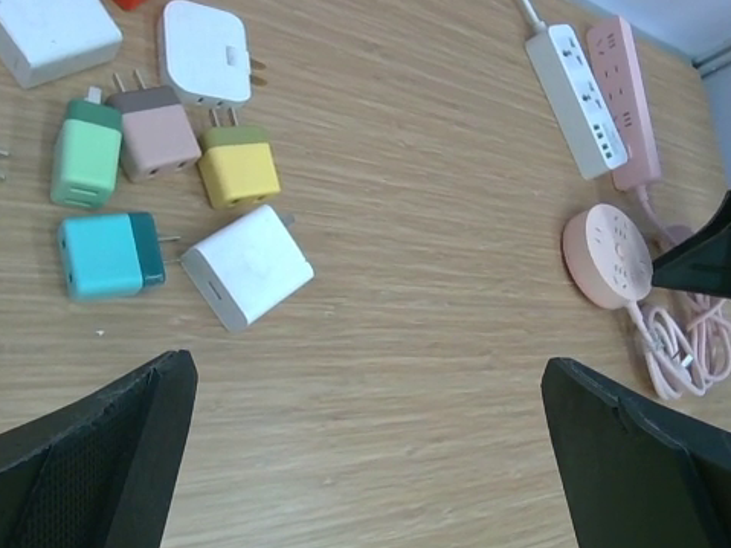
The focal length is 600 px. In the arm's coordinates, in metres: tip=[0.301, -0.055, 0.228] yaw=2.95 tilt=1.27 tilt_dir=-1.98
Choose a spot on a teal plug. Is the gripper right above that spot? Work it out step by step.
Teal plug: pixel (90, 141)
Spot straight below the gripper: (141, 431)
Offset right in the image ≈ -0.053 m
Offset up in the image ≈ 0.134 m
Image right, in the arm's axes = (cos(yaw), sin(yaw)) = (cos(2.95), sin(2.95)) = (-0.982, 0.190)
Image up, in the arm's axes = (-sin(yaw), cos(yaw)) = (-0.190, -0.982)
Move = offset right × image right + offset up × image up = -0.053 × (-0.982, 0.190) + 0.134 × (-0.190, -0.982) = (0.027, -0.142) m
Target = tip + move = (0.301, -0.055) + (0.027, -0.142) = (0.328, -0.197) m
Length of the move = √(0.027² + (-0.142)²) = 0.145 m
Lined up (within 0.02 m)? 0.145 ≥ 0.02, so no
